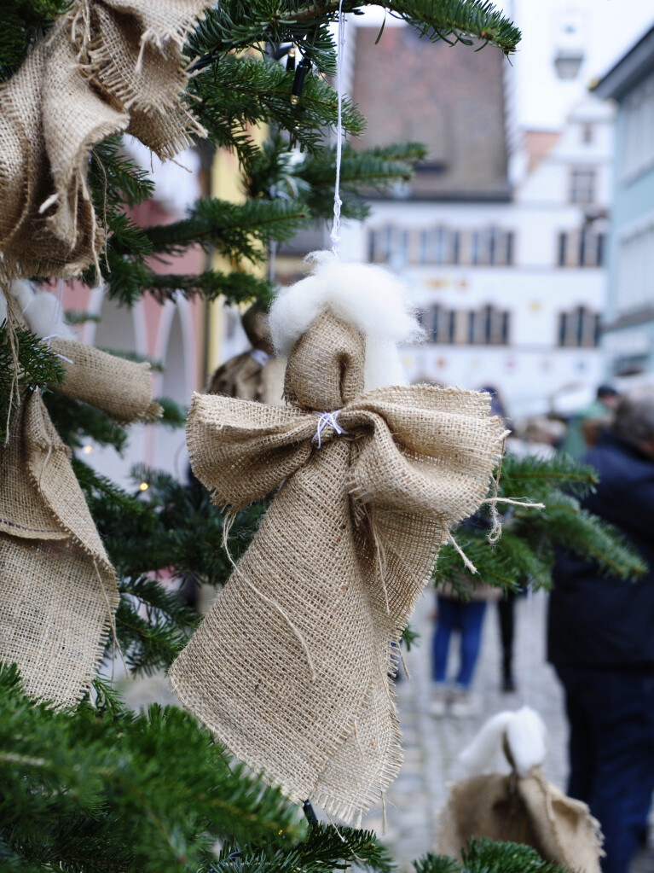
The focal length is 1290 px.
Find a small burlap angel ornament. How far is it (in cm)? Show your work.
Pixel: (327, 538)
Opposite edges: (292, 800), (371, 267)
Apparent size = √((371 − 292)² + (800 − 267)²) = 539 px
Real size ≈ 19.5 cm
Depth = focal length × real size ÷ apparent size = 1290 × 19.5 ÷ 539 = 46.7 cm
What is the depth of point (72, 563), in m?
0.479
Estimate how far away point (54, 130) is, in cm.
43.9
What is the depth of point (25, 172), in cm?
44.1
